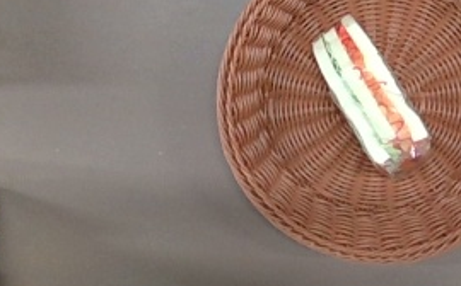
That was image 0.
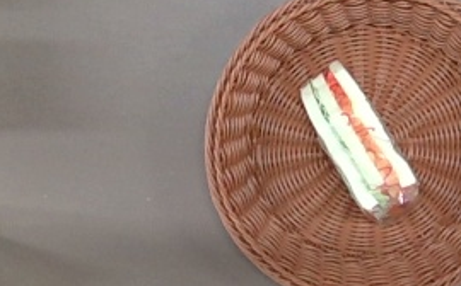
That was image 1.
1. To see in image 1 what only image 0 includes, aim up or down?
Down
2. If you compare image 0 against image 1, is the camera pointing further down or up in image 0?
Down
